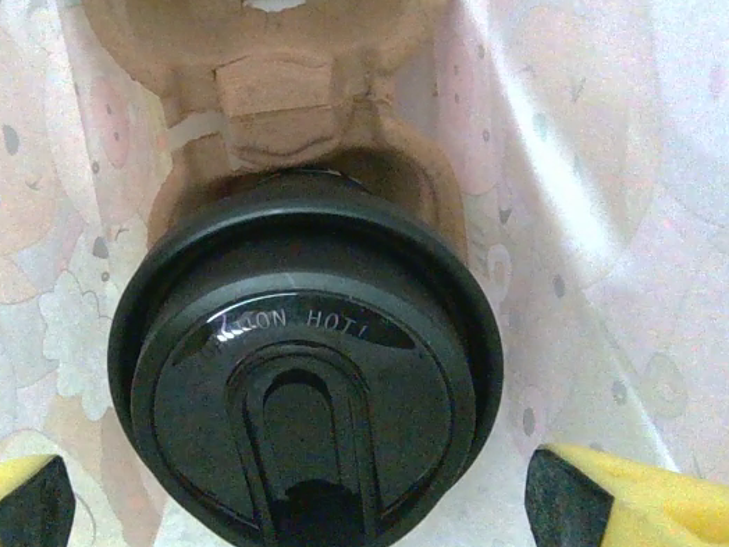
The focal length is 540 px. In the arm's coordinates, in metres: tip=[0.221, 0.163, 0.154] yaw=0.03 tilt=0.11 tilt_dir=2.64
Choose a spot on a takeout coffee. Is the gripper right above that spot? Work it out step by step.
Takeout coffee: pixel (306, 415)
Where the gripper would land: (305, 420)
Offset right in the image ≈ 0.000 m
Offset up in the image ≈ 0.002 m
Image right, in the arm's axes = (cos(yaw), sin(yaw)) = (cos(0.03), sin(0.03)) = (1.000, 0.030)
Image up, in the arm's axes = (-sin(yaw), cos(yaw)) = (-0.030, 1.000)
Move = offset right · image right + offset up · image up = 0.000 · (1.000, 0.030) + 0.002 · (-0.030, 1.000) = (0.000, 0.002) m
Goal = tip + move = (0.221, 0.163) + (0.000, 0.002) = (0.221, 0.165) m
Distance to move = √(0.000² + 0.002²) = 0.002 m
Lined up (within 0.02 m)? 0.002 < 0.02, so yes
